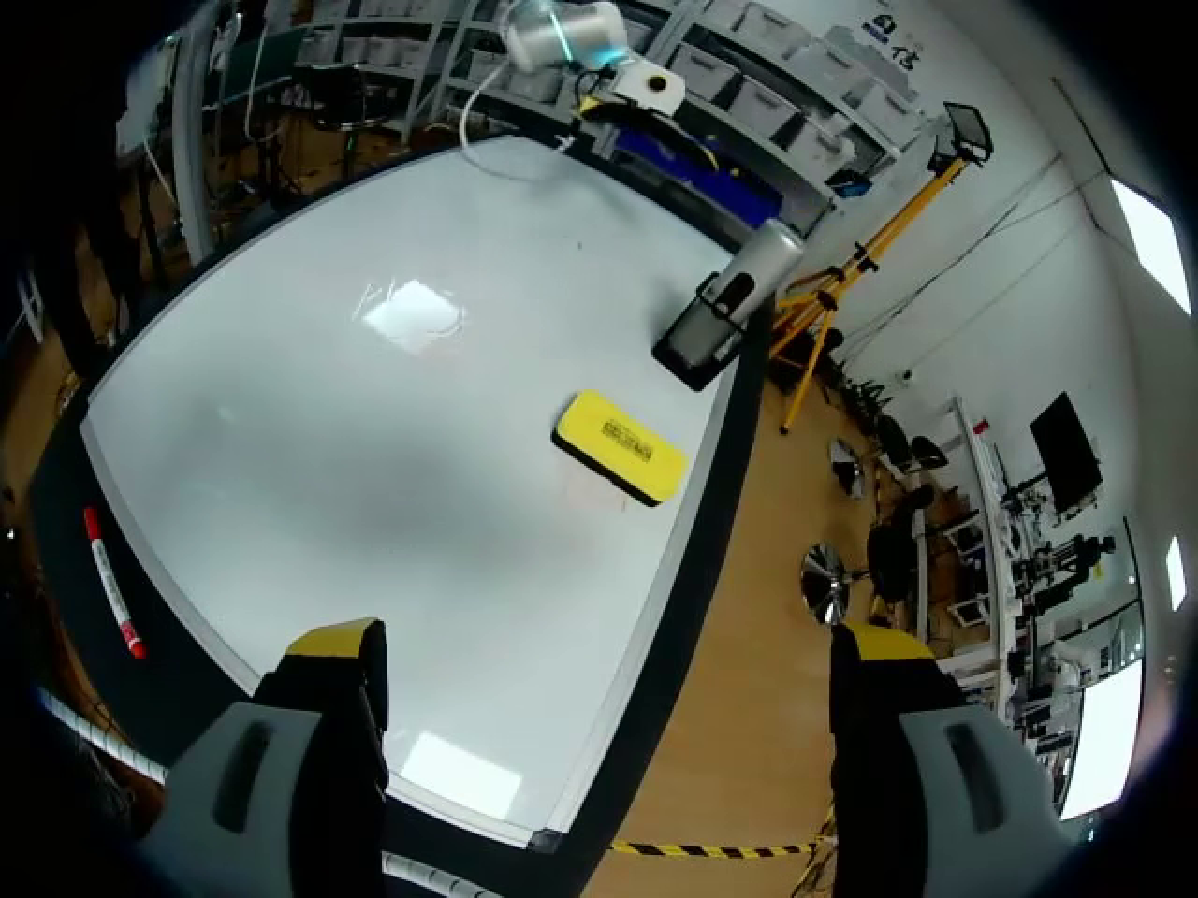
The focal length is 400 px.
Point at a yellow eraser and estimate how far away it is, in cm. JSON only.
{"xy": [618, 448], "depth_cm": 31.6}
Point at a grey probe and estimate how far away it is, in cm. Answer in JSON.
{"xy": [749, 272], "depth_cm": 31.9}
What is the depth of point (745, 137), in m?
1.465
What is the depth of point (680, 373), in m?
0.421
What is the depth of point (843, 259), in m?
1.845
